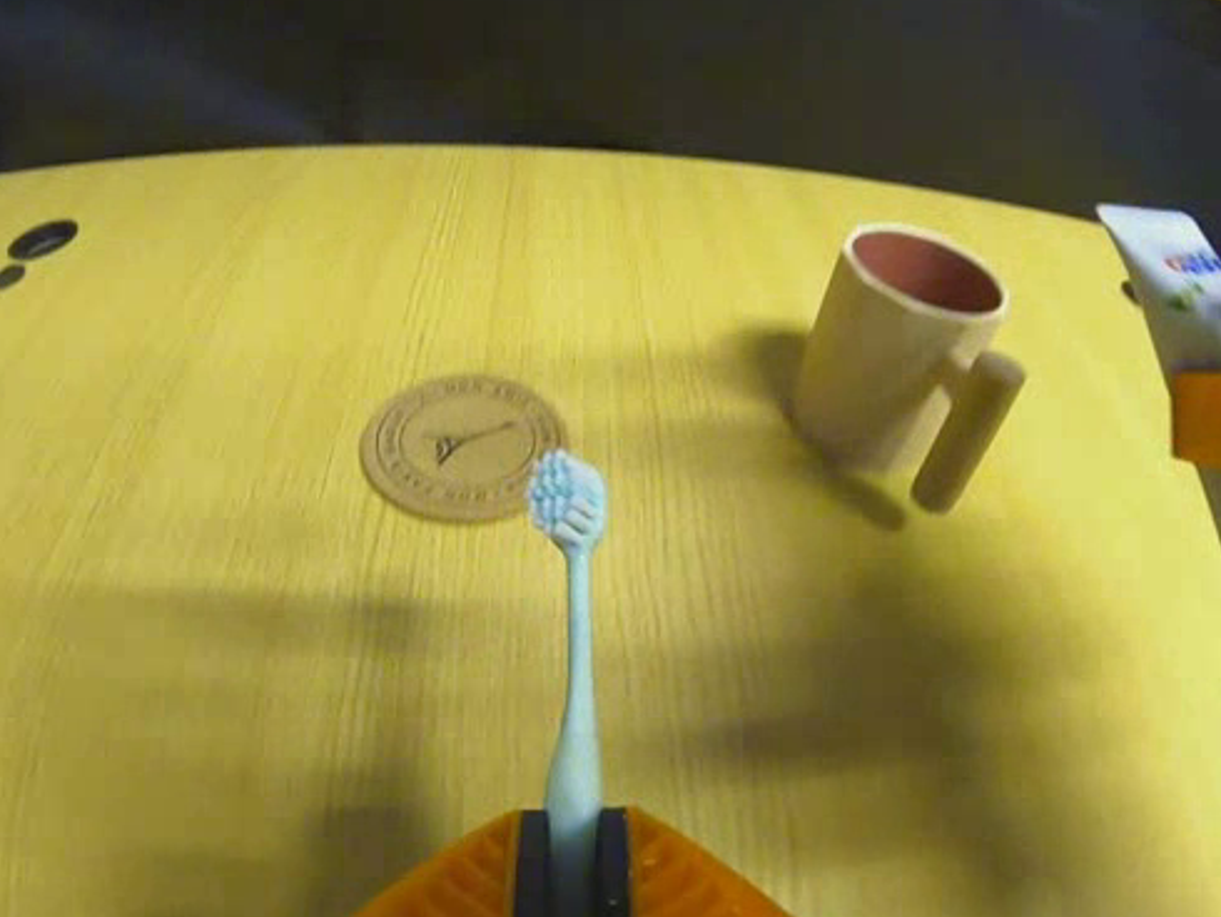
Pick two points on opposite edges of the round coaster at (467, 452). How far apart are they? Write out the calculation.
True size ≈ 8.2 cm
Edge pixels: (362, 449), (551, 449)
Size in pixels = 551 − 362 = 189 px
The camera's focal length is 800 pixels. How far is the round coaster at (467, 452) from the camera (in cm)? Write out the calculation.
Distance = focal length × true size / size in pixels = 800 × 8.2 / 189 = 34.7 cm
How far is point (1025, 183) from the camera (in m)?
0.564
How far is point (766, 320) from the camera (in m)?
0.432
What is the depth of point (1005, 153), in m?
0.540
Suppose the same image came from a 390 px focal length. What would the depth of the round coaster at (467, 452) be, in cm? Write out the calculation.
Distance = focal length × true size / size in pixels = 390 × 8.2 / 189 = 16.9 cm
